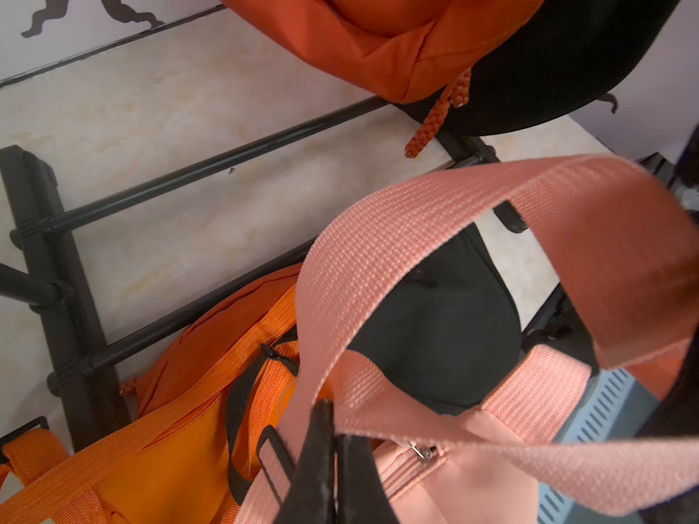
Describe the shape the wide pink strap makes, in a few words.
A curved, open loop

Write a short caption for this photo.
Colourful bags on a dark rack

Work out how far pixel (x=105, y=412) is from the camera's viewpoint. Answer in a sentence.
The depth is 25.8 cm.

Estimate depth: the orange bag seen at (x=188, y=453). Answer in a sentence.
The camera is 23.9 cm from the orange bag seen at (x=188, y=453).

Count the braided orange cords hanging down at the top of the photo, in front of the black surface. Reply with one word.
One

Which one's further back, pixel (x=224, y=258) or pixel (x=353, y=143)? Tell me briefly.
Pixel (x=353, y=143).

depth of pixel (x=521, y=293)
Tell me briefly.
Close to 42.2 cm.

